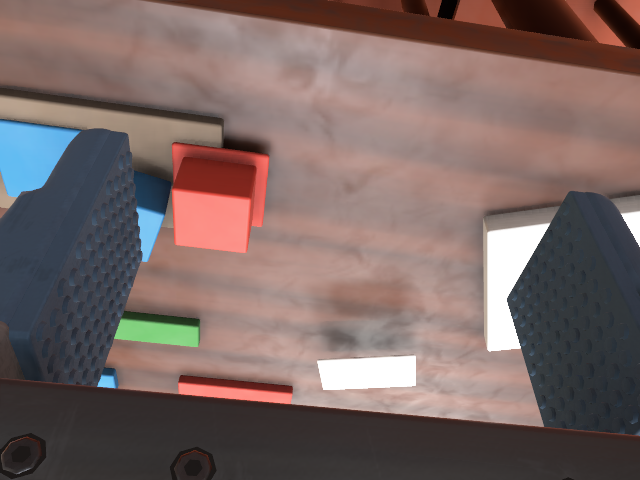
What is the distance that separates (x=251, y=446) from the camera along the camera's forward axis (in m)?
0.06

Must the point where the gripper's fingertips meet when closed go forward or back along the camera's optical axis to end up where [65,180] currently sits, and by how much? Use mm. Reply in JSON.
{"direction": "back", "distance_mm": 32}

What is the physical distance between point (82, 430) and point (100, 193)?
0.05 meters

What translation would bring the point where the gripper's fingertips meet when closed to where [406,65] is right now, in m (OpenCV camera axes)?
(0.044, -0.095, 0.183)

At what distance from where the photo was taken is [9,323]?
7.7 centimetres

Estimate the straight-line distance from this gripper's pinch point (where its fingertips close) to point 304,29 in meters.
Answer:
0.20

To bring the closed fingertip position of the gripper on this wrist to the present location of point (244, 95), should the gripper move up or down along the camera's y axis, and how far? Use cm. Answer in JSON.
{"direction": "up", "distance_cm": 8.2}

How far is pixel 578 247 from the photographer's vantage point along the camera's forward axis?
116mm

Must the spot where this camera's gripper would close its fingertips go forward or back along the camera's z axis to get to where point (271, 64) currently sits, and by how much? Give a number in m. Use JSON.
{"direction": "forward", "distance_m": 0.184}

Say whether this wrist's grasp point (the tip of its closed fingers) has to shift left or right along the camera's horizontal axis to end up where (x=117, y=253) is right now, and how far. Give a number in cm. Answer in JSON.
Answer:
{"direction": "left", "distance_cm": 4.7}

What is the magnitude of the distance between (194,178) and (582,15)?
990mm

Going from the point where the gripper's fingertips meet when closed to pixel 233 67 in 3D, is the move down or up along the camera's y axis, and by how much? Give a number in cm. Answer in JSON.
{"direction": "up", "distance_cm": 9.5}

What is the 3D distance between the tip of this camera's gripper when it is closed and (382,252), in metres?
0.29

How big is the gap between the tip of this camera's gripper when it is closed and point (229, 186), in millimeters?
206

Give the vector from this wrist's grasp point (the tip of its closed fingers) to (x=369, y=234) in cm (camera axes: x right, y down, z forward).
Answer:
(3.1, -0.1, 27.2)

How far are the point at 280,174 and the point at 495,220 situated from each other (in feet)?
0.49

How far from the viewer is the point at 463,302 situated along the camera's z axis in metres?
0.45

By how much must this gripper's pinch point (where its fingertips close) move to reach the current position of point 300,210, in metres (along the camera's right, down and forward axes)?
(-0.019, -0.017, 0.258)

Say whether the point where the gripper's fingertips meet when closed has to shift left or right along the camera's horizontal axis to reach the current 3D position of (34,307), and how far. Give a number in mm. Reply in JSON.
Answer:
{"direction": "left", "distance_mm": 46}

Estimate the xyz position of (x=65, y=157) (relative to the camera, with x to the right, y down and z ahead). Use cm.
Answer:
(-4.8, -1.6, 10.5)
